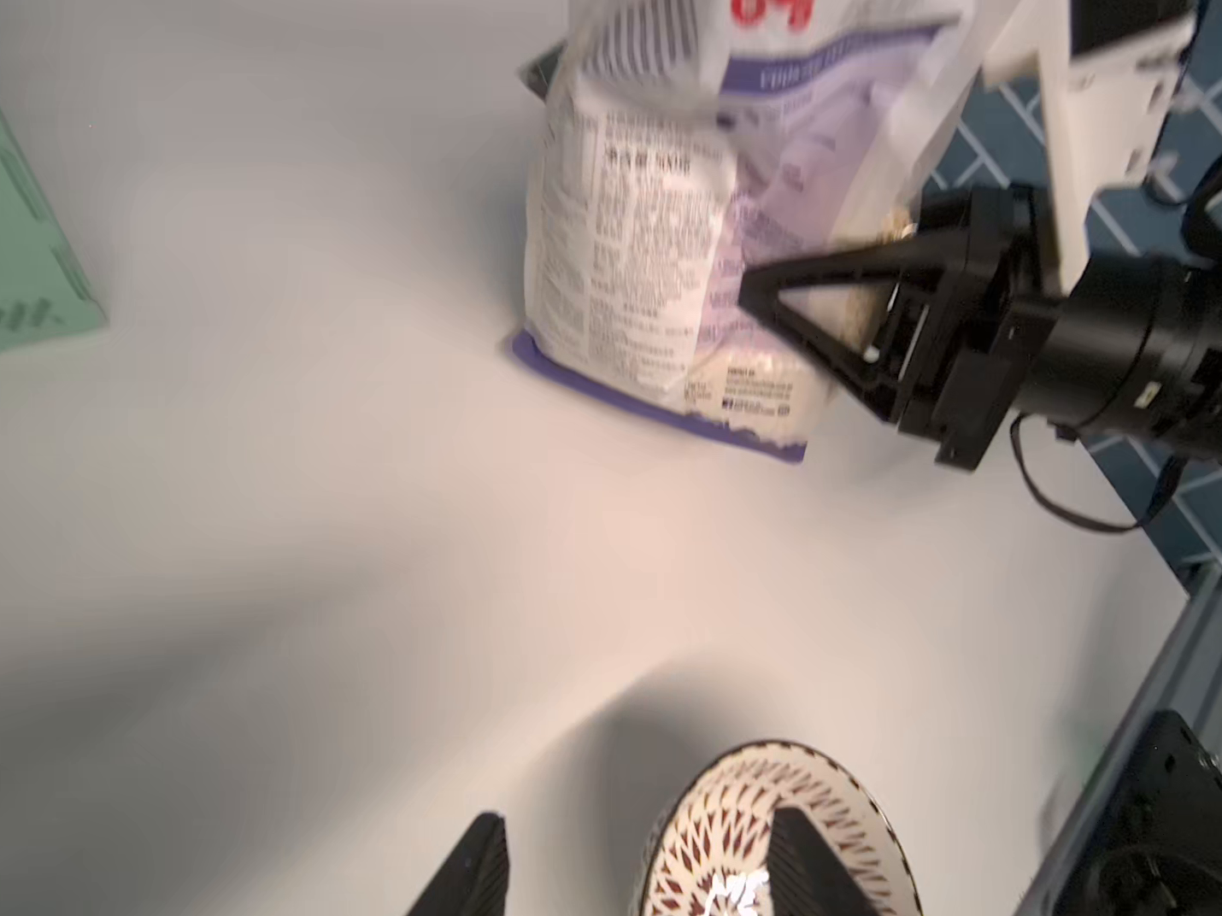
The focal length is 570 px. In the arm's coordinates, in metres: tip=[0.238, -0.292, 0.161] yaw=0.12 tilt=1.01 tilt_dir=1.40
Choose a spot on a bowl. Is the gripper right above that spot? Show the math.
Bowl: at (712, 877)
Where the gripper would land: (476, 815)
Error right in the image: about 0.097 m
Error up in the image: about -0.021 m
Image right, in the arm's axes = (cos(yaw), sin(yaw)) = (cos(0.12), sin(0.12)) = (0.993, 0.120)
Image up, in the arm's axes = (-sin(yaw), cos(yaw)) = (-0.120, 0.993)
Move = error right * image right + error up * image up = 0.097 * (0.993, 0.120) + (-0.021) * (-0.120, 0.993) = (0.099, -0.009) m
Goal = tip + move = (0.238, -0.292) + (0.099, -0.009) = (0.337, -0.301) m
Distance to move = sqrt(0.099^2 + (-0.009)^2) = 0.099 m
Lined up (within 0.02 m)? 0.099 >= 0.02, so no
